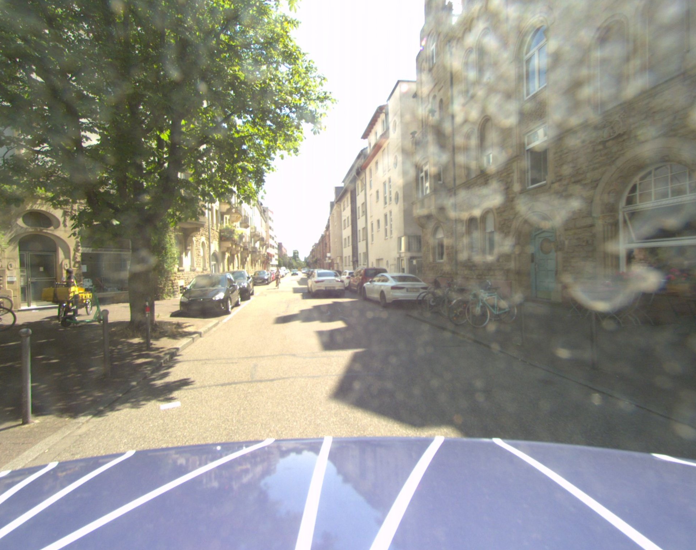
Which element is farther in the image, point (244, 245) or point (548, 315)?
point (244, 245)

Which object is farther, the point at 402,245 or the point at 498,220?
the point at 402,245

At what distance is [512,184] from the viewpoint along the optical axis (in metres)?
12.6

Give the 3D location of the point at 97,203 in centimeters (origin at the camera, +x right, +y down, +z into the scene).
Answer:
(-491, -139, 612)

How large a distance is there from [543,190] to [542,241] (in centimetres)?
183

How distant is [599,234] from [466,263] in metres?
6.89

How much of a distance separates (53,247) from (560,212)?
19225 millimetres

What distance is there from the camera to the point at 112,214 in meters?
7.60

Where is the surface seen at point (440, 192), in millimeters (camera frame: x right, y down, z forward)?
(4734, -4281, 17407)

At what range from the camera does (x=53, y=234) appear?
13.0 metres

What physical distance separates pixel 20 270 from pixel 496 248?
19039 mm

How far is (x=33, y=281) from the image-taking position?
1256 cm

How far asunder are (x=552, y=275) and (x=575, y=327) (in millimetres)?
3811

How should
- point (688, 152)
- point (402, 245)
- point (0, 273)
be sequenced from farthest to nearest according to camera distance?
point (402, 245) → point (0, 273) → point (688, 152)

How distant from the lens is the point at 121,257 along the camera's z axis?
17.3 metres

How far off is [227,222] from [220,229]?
4.18 metres

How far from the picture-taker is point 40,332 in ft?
28.6

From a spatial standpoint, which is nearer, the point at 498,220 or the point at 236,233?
the point at 498,220

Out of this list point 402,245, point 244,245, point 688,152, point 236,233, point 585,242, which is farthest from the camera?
point 244,245

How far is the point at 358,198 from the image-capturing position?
40.2 metres

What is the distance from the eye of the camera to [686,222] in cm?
1029

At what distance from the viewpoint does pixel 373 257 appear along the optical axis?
3357 cm

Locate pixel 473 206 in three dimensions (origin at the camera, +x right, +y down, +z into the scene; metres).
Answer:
(5.64, -3.12, 15.29)
